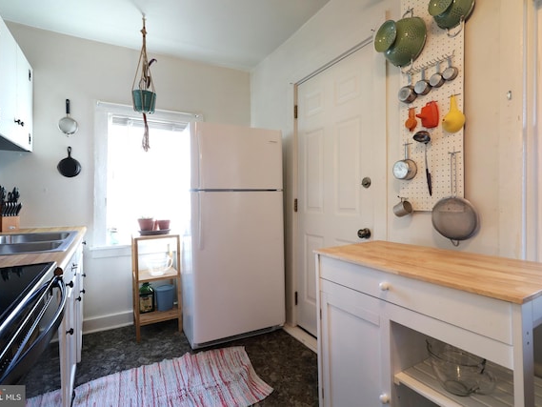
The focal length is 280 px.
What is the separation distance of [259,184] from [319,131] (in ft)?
2.05

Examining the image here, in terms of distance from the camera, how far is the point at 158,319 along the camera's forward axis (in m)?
2.29

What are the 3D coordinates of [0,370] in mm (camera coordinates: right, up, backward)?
(-499, -307, -496)

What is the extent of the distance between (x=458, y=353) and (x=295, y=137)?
1811mm

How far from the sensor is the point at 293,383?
1700 mm

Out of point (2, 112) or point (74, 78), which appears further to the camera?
point (74, 78)

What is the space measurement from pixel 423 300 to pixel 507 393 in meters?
0.39

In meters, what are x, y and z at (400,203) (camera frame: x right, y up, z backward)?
(0.69, 0.00, -1.49)

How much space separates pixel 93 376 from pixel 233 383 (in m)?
0.91

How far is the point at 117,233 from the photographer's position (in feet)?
8.13

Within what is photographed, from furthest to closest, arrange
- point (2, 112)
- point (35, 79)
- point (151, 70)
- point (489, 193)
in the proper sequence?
1. point (151, 70)
2. point (35, 79)
3. point (2, 112)
4. point (489, 193)

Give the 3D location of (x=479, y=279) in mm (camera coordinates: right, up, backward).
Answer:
(620, -227, -841)

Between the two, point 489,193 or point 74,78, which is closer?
point 489,193

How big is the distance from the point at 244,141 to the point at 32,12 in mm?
1774

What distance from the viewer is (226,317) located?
210 centimetres

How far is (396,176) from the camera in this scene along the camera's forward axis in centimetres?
148

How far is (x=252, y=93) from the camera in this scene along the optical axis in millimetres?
3025

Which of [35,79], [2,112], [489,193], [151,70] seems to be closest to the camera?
[489,193]

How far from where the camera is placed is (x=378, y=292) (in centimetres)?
107

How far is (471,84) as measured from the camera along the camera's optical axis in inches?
48.8

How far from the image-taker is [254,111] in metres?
3.00

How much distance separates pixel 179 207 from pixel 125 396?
1.33 m
